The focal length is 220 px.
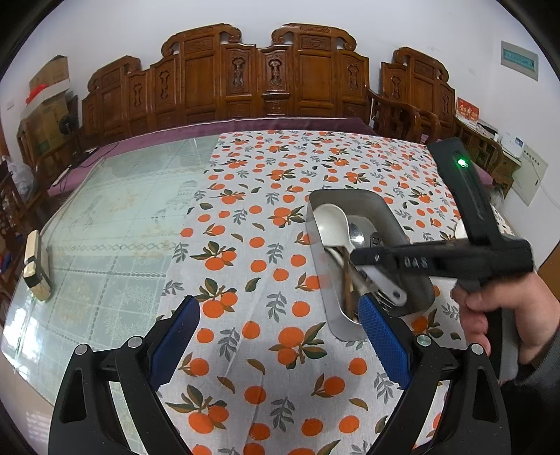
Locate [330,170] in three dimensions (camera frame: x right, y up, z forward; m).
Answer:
(0.117, 0.154, 0.464)

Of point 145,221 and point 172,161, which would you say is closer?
point 145,221

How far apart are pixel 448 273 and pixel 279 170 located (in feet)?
1.317

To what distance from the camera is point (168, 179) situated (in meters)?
0.453

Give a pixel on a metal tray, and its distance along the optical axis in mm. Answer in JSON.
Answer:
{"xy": [385, 209], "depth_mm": 296}

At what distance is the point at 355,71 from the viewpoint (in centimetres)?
98.6

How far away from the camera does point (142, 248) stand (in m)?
0.308

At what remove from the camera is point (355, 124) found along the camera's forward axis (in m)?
1.078

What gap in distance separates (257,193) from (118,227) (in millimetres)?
293

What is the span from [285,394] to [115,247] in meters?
0.359

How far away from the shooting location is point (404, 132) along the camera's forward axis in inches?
30.96

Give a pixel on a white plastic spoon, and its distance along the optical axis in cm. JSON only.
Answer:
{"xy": [333, 223], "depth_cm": 29.0}

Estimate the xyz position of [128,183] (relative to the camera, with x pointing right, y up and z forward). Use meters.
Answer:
(-0.398, 0.143, 0.455)

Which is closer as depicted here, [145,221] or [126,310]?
[126,310]

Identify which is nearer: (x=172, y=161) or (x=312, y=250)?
(x=312, y=250)

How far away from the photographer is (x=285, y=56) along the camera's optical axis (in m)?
0.944

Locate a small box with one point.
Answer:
(35,270)

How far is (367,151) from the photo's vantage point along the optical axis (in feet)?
1.831

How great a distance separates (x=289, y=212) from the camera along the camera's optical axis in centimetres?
35.8

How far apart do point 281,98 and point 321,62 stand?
359 millimetres
